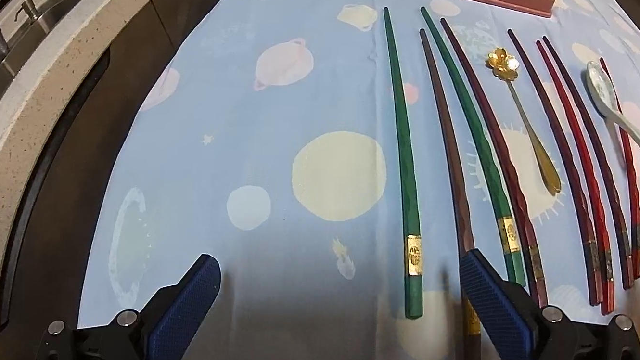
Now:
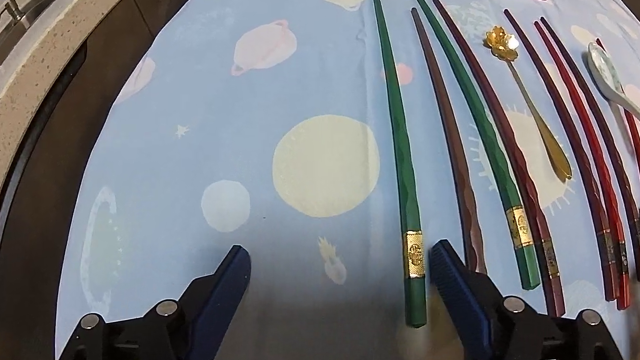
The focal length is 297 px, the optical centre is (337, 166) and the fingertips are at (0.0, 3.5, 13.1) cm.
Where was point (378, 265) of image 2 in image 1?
[383, 264]
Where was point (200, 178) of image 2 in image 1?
[224, 184]
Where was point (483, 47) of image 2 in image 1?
[485, 68]
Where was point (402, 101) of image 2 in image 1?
[408, 119]
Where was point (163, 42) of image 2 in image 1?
[186, 53]
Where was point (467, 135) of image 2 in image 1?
[465, 151]
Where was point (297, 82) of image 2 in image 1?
[313, 99]
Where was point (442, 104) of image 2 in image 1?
[444, 122]
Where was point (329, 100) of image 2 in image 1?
[342, 117]
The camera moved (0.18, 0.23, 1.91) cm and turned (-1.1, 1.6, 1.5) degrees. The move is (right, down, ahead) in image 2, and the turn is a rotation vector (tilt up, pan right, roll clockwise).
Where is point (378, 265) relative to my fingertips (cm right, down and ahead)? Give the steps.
Same point in image 1: (383, 264)
Lens distortion: small
Without the rotation = (383, 264) rotated by (1.1, -1.6, -1.5) degrees = (377, 256)
Disparity in y = 256 - 265 = -9 px, too small to triangulate
Depth: about 11.6 cm
Right of the camera: about 1.7 cm
Down from the camera: about 4.0 cm
Offset = (right, down, depth) - fingertips = (1.7, 4.0, 11.6) - (0.0, 3.5, 13.1) = (1.7, 0.5, -1.5) cm
Would the fingertips close on that exact spot? yes
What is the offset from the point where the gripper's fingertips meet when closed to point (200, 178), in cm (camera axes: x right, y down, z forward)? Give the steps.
Same point in image 1: (224, 184)
Lens distortion: too large to triangulate
Depth: about 13.6 cm
Right of the camera: about -6.8 cm
Down from the camera: about 0.6 cm
Offset = (right, down, depth) - fingertips = (-6.8, 0.6, 13.6) - (0.0, 3.5, 13.1) = (-6.8, -2.9, 0.5) cm
Would the fingertips close on that exact spot? no
